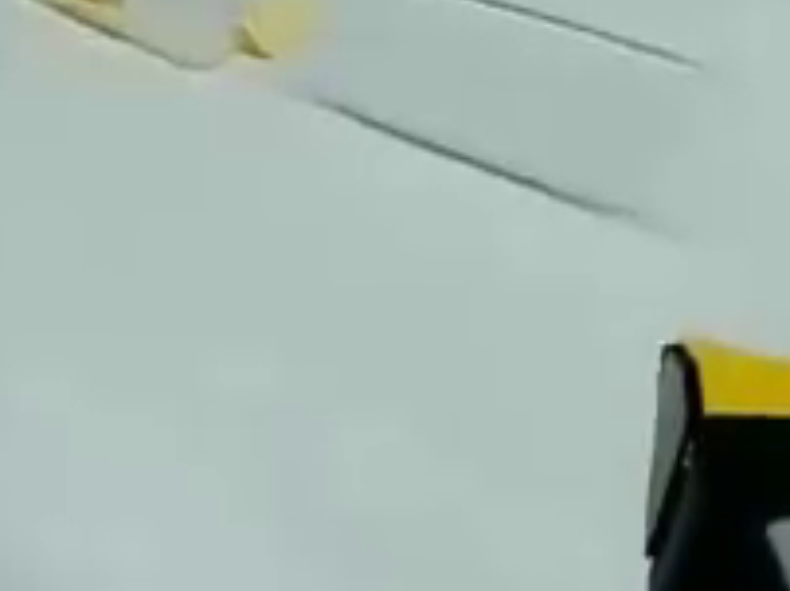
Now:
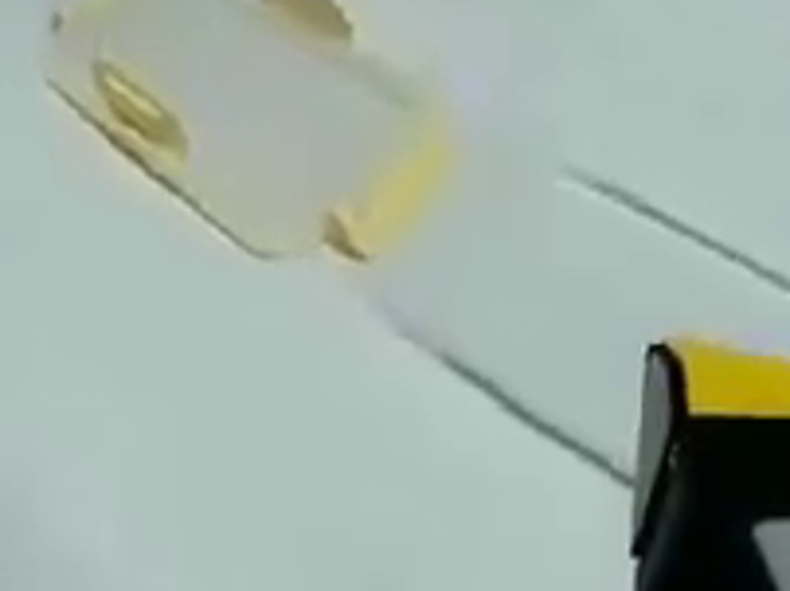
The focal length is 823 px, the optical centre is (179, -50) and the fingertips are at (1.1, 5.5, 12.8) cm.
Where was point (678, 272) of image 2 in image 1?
[527, 42]
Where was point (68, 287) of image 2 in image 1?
[46, 107]
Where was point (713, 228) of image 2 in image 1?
[553, 9]
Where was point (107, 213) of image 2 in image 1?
[69, 57]
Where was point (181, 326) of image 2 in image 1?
[135, 117]
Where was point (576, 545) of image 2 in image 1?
[464, 222]
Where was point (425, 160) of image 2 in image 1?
out of view
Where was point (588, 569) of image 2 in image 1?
[475, 240]
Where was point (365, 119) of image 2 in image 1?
out of view
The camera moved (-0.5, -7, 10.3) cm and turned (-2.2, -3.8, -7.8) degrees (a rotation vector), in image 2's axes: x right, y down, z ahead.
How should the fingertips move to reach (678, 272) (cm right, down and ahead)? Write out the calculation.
In image 1: (527, 42)
Lens distortion: too large to triangulate
Depth by eye ≈ 25.1 cm
Right of the camera ≈ 18.8 cm
Down from the camera ≈ 12.1 cm
Offset = (right, down, depth) - fingertips = (18.8, 12.1, 25.1) - (1.1, 5.5, 12.8) = (17.7, 6.6, 12.3) cm
Is that point where the fingertips would close? no
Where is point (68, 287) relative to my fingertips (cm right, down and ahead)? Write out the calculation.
In image 1: (46, 107)
Lens distortion: too large to triangulate
Depth by eye ≈ 28.1 cm
Right of the camera ≈ -4.0 cm
Down from the camera ≈ 12.3 cm
Offset = (right, down, depth) - fingertips = (-4.0, 12.3, 28.1) - (1.1, 5.5, 12.8) = (-5.1, 6.8, 15.3) cm
Is that point where the fingertips would close? no
